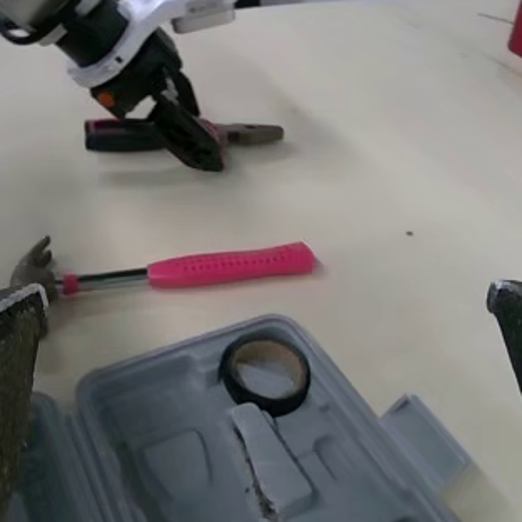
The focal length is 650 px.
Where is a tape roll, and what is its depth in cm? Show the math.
Location: (259, 349)
Edges: (223, 358), (308, 387)
Apparent size = √((308 − 223)² + (387 − 358)²) = 90 px
Actual size ≈ 4.3 cm
Depth = focal length × actual size / apparent size = 650 × 4.3 / 90 = 31.1 cm
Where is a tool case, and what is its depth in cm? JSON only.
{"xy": [292, 506], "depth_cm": 26.6}
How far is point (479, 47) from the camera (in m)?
0.71
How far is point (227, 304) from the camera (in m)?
0.37
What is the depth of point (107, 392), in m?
0.31
